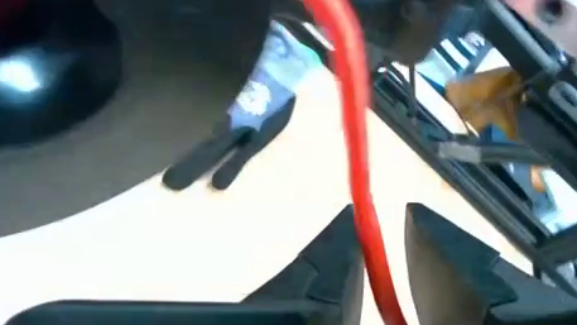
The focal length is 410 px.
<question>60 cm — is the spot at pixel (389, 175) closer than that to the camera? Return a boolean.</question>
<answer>True</answer>
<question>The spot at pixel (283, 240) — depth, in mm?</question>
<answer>The spot at pixel (283, 240) sits about 325 mm away.</answer>
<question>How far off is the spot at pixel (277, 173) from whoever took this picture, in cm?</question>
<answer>The depth is 36 cm.</answer>
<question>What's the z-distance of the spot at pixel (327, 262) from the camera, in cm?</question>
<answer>It's 7 cm away.</answer>
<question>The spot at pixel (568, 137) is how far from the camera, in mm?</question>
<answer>It's roughly 96 mm from the lens.</answer>
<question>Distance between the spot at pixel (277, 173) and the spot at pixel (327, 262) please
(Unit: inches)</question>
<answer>Looks like 11 in.</answer>
